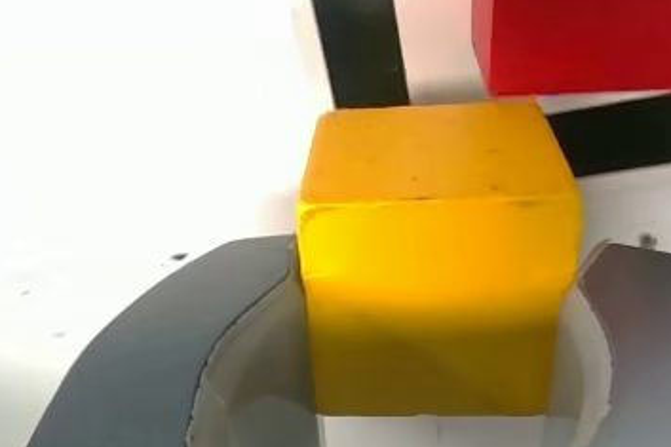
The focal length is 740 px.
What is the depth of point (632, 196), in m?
0.185
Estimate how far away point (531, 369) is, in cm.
11.1
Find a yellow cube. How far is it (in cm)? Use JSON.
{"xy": [440, 212], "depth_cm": 10.2}
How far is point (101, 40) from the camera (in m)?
0.177
